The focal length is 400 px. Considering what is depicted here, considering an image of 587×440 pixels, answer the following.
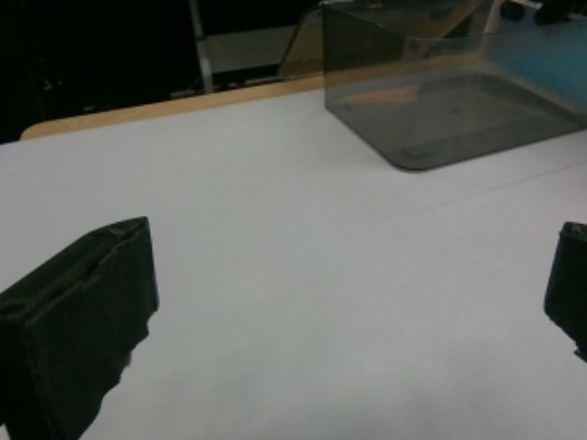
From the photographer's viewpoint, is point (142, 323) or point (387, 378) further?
point (387, 378)

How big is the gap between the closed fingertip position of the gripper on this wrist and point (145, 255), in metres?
0.054

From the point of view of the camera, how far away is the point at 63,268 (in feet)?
0.226

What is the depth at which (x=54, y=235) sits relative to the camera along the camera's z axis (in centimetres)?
27.4

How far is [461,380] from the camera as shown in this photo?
0.173 meters

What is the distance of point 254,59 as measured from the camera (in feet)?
5.744

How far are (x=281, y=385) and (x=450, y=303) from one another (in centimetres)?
9.8

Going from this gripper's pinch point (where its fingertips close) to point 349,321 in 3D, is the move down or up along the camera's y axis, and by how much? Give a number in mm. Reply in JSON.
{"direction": "down", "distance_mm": 44}

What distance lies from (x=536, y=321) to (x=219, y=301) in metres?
0.165

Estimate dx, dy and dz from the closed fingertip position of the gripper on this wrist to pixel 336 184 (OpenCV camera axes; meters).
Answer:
(0.018, -0.035, 0.189)

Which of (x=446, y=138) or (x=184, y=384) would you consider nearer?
(x=184, y=384)

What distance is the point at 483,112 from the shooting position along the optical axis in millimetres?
294

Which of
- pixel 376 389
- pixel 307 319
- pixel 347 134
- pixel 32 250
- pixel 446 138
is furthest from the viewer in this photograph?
pixel 347 134

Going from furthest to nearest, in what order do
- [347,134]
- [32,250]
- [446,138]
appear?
[347,134] → [446,138] → [32,250]

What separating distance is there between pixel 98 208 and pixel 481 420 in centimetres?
27.3

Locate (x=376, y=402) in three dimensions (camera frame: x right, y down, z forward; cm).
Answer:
(3.6, 7.8, 16.9)

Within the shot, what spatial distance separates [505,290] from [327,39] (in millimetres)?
272

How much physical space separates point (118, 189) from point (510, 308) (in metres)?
0.282

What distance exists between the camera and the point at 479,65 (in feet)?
0.875

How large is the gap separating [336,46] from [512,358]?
0.287 metres

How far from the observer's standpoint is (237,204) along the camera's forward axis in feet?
0.949

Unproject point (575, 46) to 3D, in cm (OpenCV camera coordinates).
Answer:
(21.2, -13.1, 28.7)

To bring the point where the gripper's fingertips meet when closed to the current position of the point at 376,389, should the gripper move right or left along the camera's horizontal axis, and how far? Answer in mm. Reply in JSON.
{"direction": "right", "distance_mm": 21}

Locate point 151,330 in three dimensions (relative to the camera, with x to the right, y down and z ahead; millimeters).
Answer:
(-72, 57, 206)

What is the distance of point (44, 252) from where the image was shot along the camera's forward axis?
261mm

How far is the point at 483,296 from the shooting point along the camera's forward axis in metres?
0.209
